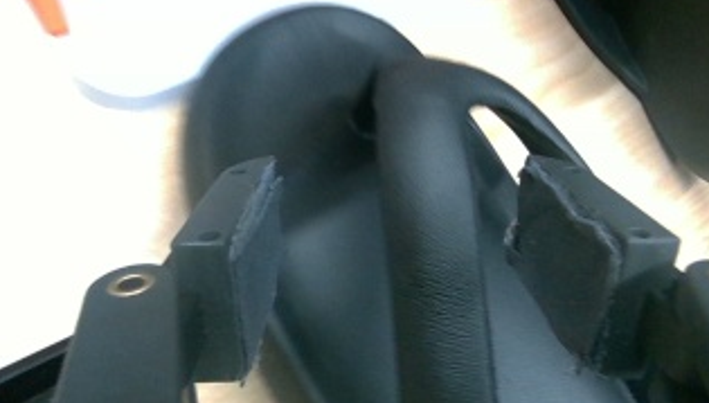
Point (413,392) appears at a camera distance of 12 cm.
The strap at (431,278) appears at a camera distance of 12 cm.
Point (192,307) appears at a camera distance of 8 cm.
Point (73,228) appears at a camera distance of 16 cm.
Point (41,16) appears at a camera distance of 17 cm.
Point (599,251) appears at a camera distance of 8 cm.
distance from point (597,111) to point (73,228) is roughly 25 cm
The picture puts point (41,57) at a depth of 18 cm.
